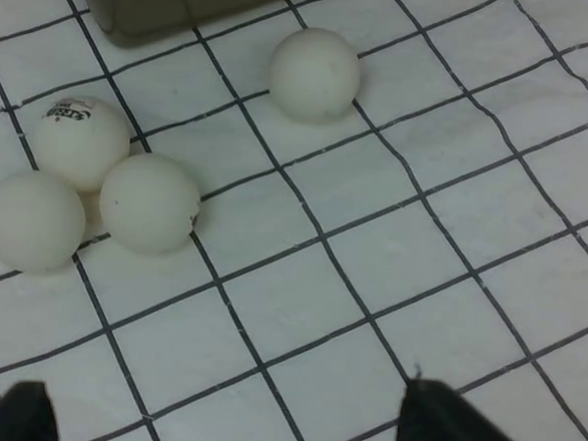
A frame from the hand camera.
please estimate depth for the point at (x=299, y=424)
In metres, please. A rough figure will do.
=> 0.34 m.
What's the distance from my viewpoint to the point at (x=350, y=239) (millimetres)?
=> 377 mm.
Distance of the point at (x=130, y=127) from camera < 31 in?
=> Yes.
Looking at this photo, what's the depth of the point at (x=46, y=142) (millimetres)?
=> 349 mm.
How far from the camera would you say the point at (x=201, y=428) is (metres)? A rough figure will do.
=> 0.33 m.
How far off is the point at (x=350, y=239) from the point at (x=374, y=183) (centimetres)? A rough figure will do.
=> 3 cm.
